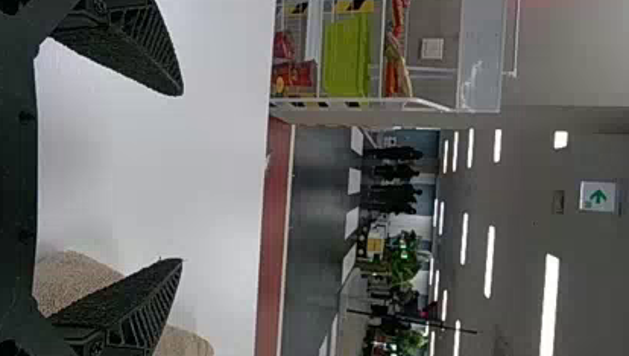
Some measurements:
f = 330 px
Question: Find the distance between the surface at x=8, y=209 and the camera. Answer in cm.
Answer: 8.6cm

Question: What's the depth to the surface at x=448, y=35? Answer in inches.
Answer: 78.7in

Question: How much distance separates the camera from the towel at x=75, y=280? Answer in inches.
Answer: 8.8in

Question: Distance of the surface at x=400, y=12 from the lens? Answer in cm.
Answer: 145.3cm

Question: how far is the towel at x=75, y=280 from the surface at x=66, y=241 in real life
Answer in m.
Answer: 0.029m

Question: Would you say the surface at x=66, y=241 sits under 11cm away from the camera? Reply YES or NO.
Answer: NO

